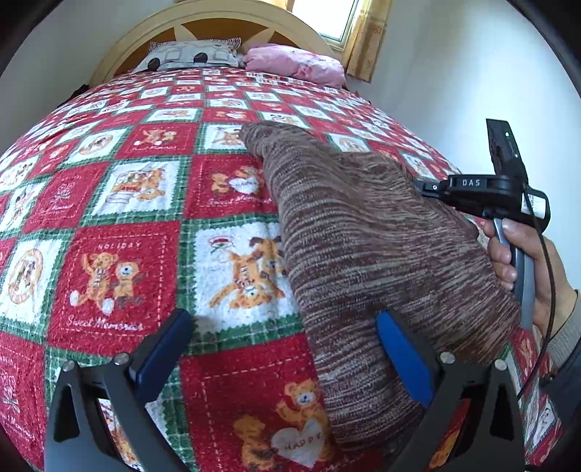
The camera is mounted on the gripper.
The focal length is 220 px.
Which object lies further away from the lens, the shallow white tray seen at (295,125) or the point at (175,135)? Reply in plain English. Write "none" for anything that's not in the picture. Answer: none
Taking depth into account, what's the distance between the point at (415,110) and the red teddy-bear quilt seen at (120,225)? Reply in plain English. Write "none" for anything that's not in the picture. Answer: Approximately 210.7 centimetres.
